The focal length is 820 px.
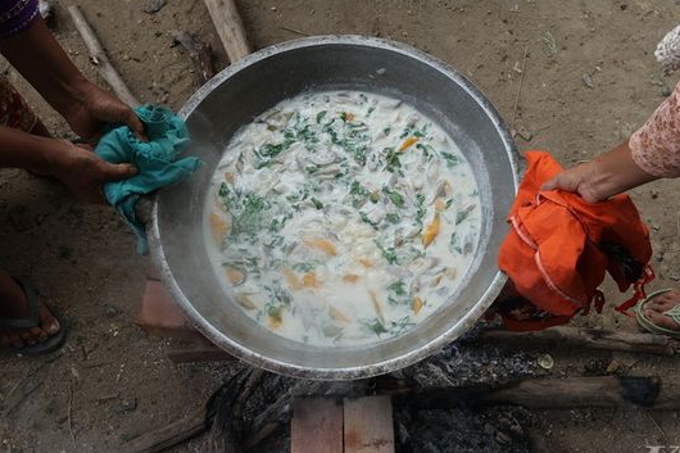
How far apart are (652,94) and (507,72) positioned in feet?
1.98

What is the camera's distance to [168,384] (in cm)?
290

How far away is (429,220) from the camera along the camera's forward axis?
7.86 ft

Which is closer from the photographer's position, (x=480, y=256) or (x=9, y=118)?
(x=480, y=256)

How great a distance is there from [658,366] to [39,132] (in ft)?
7.58

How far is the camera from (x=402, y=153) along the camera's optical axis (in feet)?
8.20

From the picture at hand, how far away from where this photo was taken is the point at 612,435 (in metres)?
2.66

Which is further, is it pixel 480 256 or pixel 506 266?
pixel 480 256

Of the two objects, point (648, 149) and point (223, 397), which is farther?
point (223, 397)

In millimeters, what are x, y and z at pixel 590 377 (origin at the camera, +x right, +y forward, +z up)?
(812, 2598, -490)

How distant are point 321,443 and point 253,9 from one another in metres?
1.99

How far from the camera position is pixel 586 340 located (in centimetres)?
266

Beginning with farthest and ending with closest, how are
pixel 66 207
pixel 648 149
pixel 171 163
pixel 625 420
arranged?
pixel 66 207 > pixel 625 420 > pixel 171 163 > pixel 648 149

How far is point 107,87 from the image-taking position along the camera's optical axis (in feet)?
11.3

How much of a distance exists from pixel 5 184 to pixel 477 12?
6.70 ft

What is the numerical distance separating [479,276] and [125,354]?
55.3 inches

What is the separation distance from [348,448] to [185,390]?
691mm

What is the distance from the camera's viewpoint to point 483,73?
3351 mm

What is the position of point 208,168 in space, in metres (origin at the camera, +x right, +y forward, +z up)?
(-0.38, 2.48, 0.17)

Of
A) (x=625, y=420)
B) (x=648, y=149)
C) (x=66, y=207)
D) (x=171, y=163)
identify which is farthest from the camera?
(x=66, y=207)

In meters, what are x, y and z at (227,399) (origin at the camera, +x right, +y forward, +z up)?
(-0.35, 2.68, -0.54)

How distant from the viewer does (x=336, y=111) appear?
8.48 feet

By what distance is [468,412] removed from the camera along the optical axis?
2.62 metres
